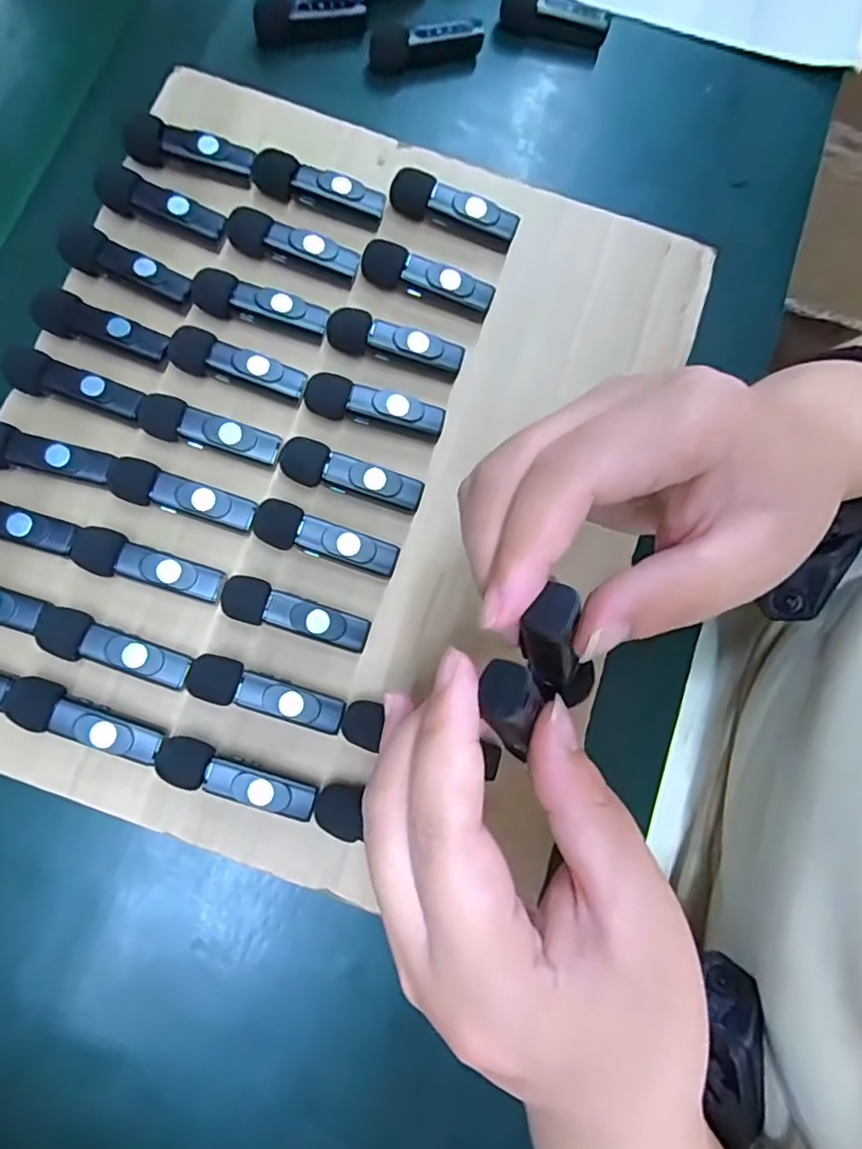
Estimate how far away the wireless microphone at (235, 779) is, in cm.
24.2
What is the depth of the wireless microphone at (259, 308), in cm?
27.9
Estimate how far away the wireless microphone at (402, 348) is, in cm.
28.0
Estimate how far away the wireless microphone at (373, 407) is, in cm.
27.4
